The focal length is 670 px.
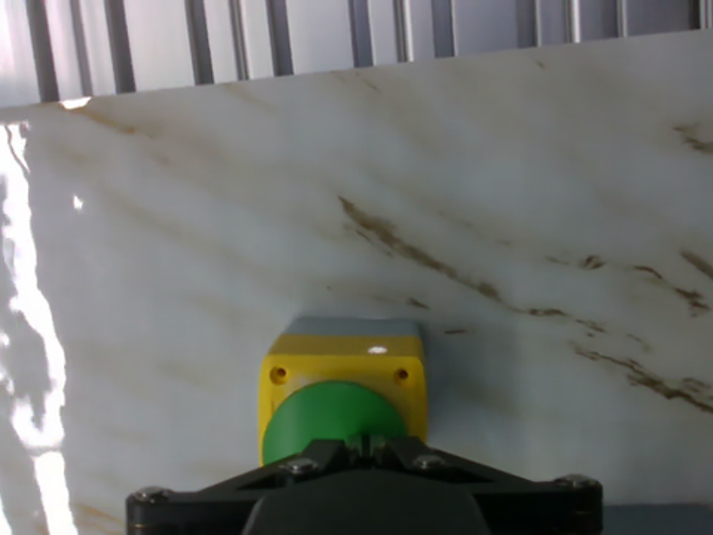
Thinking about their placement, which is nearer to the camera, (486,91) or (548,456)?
(486,91)

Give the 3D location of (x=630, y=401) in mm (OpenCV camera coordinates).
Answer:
(142, 70, 346)

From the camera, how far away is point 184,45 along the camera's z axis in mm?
336

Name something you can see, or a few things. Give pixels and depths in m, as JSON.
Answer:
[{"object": "green dome", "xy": [329, 413], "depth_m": 0.264}]

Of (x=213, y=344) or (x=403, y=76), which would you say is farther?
(x=213, y=344)

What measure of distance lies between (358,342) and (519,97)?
142mm

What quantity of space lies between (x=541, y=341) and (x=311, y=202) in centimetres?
13.8

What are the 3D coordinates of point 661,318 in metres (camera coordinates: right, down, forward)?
(0.155, 0.026, 0.338)

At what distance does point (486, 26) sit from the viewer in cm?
32.3

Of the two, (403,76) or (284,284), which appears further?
(284,284)

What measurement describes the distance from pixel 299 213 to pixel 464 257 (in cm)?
8.7

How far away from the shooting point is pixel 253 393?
1.189ft

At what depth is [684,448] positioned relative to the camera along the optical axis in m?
0.348

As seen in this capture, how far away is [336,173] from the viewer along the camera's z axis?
339 mm

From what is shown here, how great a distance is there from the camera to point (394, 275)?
34.5 centimetres

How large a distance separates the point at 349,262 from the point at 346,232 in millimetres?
15

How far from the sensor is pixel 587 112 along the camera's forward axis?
0.324 m

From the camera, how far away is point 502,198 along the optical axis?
13.16 inches
